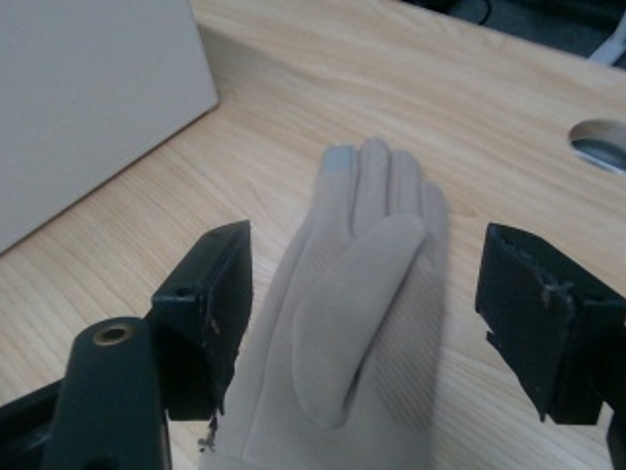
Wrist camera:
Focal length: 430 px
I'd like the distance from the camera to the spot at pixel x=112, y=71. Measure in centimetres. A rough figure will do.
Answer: It's 24 centimetres away.
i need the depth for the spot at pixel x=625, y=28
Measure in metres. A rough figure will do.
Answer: About 1.25 metres from the camera.
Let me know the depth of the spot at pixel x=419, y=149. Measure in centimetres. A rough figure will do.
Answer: Somewhere near 27 centimetres.
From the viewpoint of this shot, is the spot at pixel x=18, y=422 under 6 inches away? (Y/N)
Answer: Y
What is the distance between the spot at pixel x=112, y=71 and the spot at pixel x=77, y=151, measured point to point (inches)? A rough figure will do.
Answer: They're about 2 inches apart.
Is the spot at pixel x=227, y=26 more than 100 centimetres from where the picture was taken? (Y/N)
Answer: N
